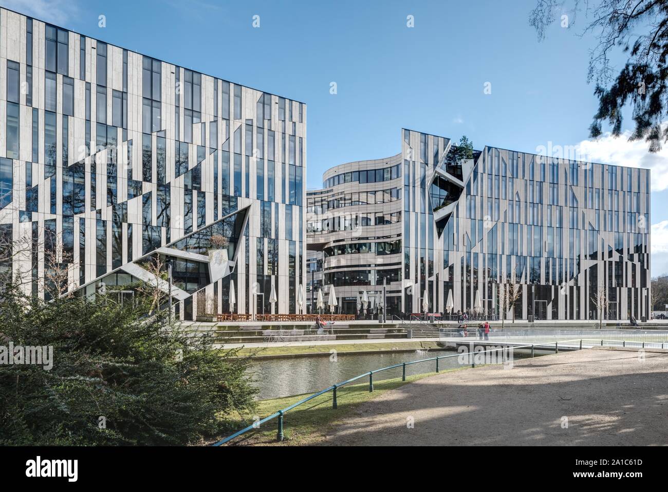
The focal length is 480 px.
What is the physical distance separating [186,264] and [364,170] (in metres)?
31.6

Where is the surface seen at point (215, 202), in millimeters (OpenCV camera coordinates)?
(-10598, -3862, 43281)

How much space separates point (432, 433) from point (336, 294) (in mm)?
57266

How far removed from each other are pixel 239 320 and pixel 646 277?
63500 millimetres

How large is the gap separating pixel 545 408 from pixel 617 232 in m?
71.6

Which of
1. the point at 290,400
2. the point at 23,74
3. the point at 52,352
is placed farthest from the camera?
the point at 23,74

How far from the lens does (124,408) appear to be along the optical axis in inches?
281

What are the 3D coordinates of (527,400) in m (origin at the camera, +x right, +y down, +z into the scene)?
(4.50, 3.59, 11.22)

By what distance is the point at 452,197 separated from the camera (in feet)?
204

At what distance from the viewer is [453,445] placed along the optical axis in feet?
24.8

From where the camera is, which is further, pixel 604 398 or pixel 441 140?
pixel 441 140

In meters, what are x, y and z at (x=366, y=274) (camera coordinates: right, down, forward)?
(4.26, 3.69, 63.16)

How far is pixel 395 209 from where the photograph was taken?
61.1 meters

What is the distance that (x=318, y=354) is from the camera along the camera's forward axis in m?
27.4

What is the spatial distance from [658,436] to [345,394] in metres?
7.54

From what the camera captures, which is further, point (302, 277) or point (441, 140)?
point (441, 140)

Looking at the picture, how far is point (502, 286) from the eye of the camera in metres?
61.8

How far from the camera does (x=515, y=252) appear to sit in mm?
65188

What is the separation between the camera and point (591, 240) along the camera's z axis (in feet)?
229

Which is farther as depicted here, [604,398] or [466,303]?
[466,303]

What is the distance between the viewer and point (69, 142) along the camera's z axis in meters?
35.8

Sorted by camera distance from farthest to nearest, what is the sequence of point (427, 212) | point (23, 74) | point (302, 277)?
point (427, 212) > point (302, 277) > point (23, 74)
